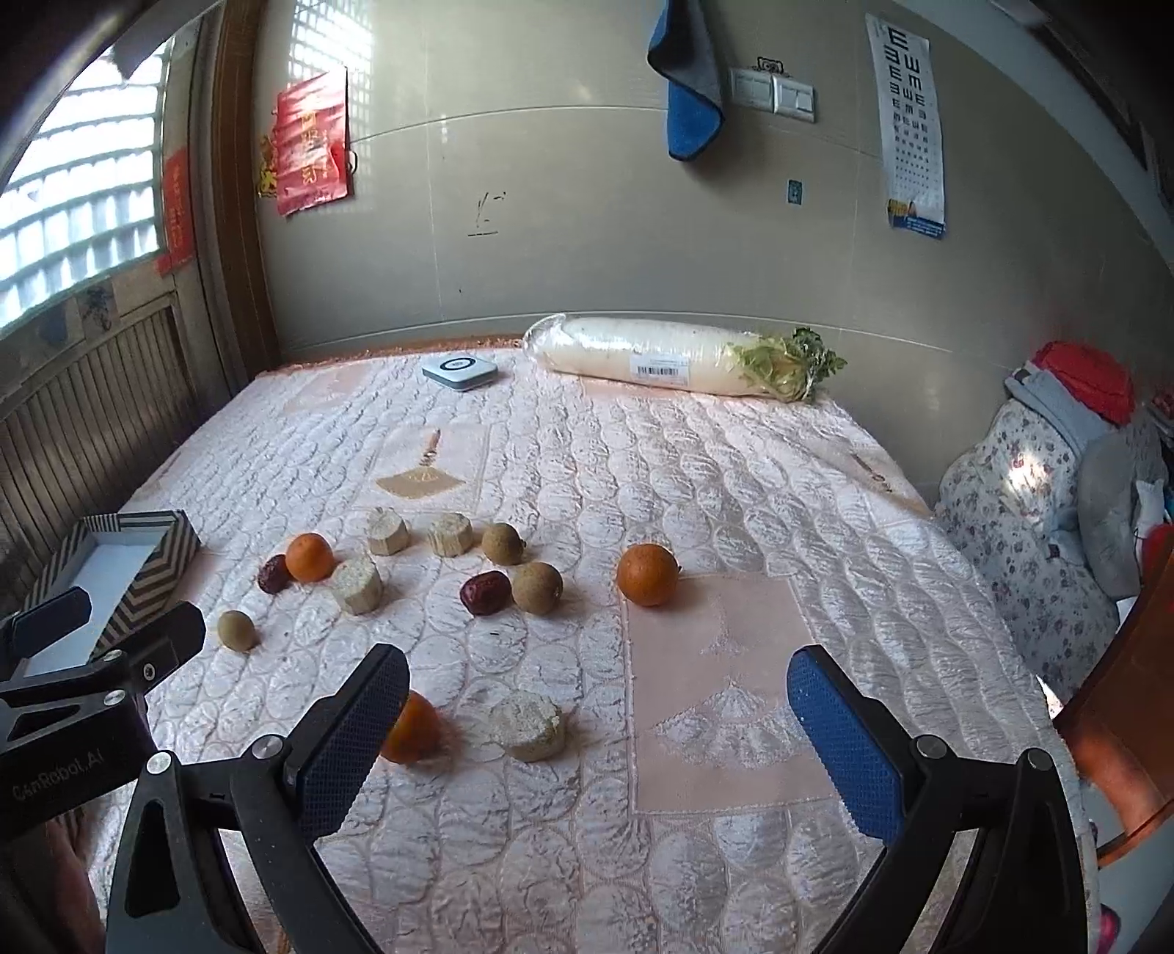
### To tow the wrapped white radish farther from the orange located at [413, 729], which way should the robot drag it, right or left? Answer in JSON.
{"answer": "right"}

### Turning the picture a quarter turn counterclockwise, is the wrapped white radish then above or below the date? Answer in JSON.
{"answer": "above"}

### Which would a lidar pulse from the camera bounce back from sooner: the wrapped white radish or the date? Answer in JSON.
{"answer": "the date"}

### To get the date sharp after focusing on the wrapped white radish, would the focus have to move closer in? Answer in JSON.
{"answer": "yes"}

